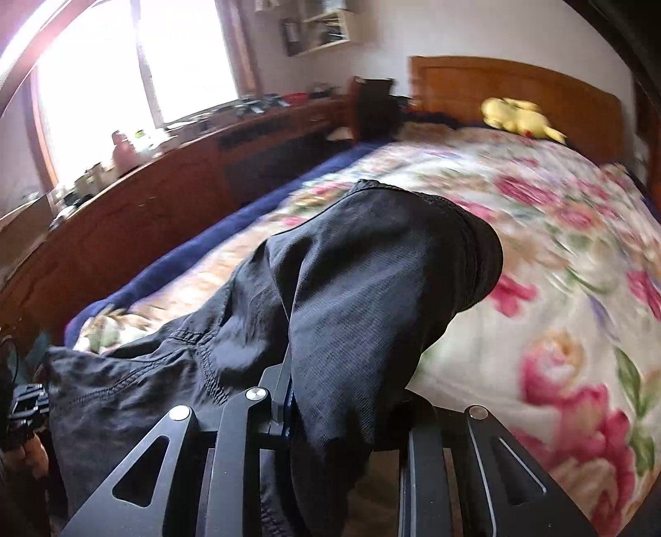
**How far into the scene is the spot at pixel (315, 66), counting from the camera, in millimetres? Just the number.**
1354

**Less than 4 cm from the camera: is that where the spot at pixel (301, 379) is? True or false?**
false

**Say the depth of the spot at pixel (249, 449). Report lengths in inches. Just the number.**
2.2

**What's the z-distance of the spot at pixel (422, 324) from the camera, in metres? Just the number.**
0.076

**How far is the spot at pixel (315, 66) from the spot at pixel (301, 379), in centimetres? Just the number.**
203.6

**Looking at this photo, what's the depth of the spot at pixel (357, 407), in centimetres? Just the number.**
7.1

